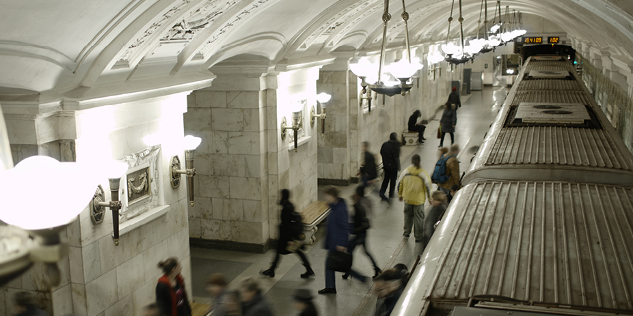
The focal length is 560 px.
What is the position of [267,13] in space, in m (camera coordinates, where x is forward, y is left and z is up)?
(7.16, 0.63, 1.87)

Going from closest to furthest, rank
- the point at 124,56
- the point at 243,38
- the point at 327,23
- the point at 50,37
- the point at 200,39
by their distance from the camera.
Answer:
the point at 50,37, the point at 124,56, the point at 200,39, the point at 243,38, the point at 327,23

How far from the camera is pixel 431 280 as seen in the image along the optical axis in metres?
3.24

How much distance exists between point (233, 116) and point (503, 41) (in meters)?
13.1

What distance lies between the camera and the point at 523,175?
532cm

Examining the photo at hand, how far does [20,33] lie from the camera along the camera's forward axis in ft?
13.3

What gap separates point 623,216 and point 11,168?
4029mm

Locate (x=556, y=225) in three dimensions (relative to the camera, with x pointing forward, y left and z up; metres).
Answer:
(3.88, -1.69, -0.48)

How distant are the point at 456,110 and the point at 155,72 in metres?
20.4

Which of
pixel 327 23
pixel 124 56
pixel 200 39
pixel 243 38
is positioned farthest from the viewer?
pixel 327 23

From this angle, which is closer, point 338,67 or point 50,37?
point 50,37

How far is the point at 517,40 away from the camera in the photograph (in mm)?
32721

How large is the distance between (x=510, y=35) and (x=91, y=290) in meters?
18.6

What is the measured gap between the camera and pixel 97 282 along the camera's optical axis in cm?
555

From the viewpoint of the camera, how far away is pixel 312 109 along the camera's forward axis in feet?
36.2

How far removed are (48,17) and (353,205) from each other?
4.23 metres

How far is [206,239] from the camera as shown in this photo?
9.70 metres

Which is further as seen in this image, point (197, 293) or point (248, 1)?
point (197, 293)

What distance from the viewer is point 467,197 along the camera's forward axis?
475 centimetres

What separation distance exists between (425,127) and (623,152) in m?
14.5

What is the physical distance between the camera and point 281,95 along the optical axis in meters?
9.49

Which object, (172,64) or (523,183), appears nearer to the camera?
(523,183)

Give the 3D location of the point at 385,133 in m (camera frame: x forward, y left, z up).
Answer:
(16.42, -2.04, 0.73)
